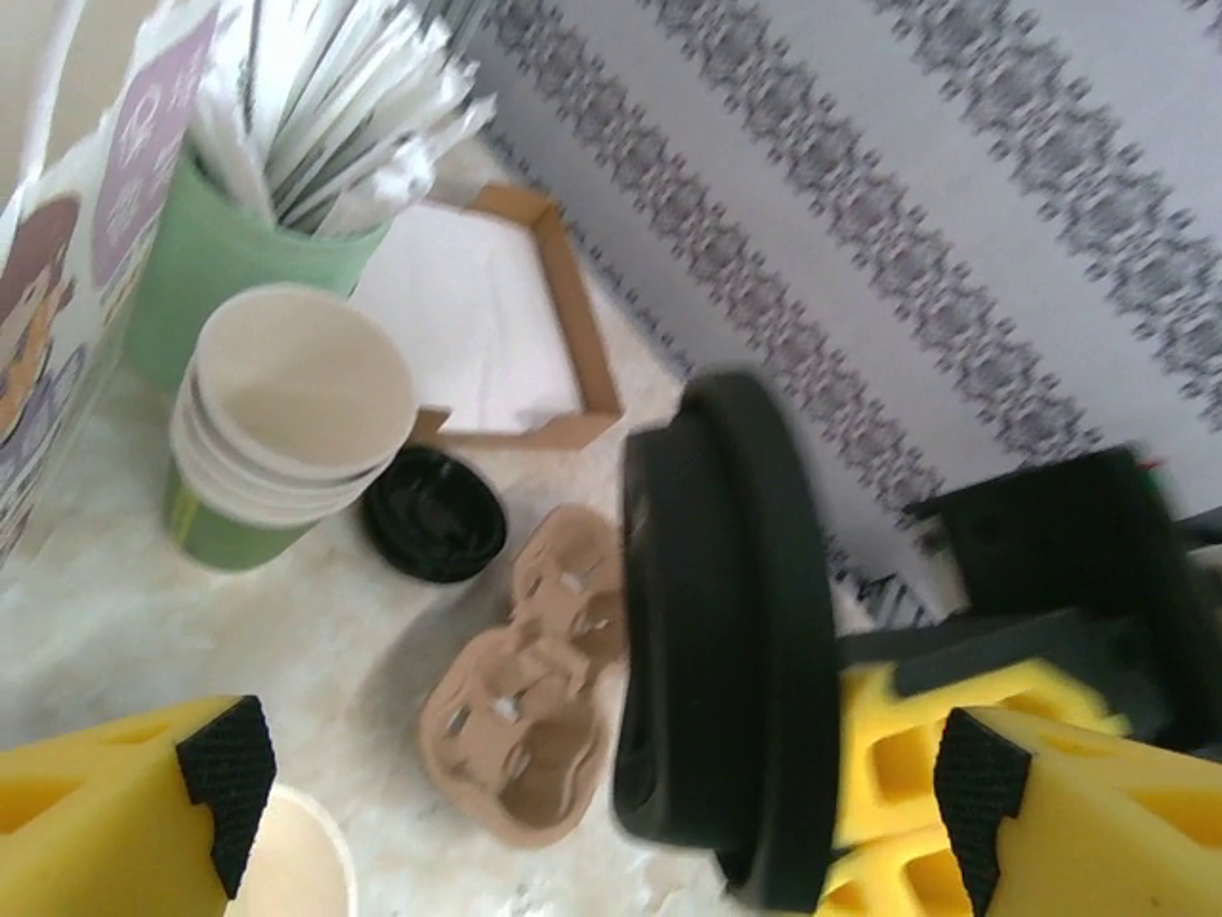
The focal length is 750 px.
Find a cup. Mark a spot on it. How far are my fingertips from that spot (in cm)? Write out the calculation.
Where the fingertips would meet: pixel (604, 739), depth ≈ 9.4 cm
Cup: pixel (294, 409), depth ≈ 36.2 cm
Forward = object depth − fingertip depth = 36.2 − 9.4 = 26.8 cm
Right of the fingertips ≈ -14.7 cm
Down from the fingertips ≈ -6.1 cm
Total distance = √(forward² + right² + down²) = √(26.8² + (-14.7)² + (-6.1)²) = 31.2 cm
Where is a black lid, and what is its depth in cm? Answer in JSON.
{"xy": [728, 759], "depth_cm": 10.4}
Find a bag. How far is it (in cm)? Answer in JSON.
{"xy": [104, 237], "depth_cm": 24.1}
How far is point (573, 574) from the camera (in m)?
0.505
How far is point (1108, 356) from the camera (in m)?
0.593
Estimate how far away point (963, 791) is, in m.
0.090
